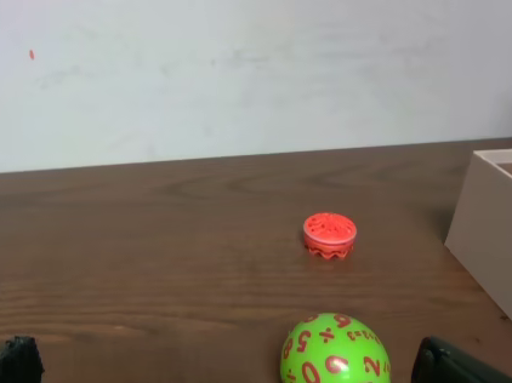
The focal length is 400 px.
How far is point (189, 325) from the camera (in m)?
0.32
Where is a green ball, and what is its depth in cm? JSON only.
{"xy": [334, 369], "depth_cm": 21.3}
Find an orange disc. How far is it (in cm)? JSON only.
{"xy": [329, 228], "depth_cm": 39.1}
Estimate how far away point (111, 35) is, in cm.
50.9
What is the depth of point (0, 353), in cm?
8.3
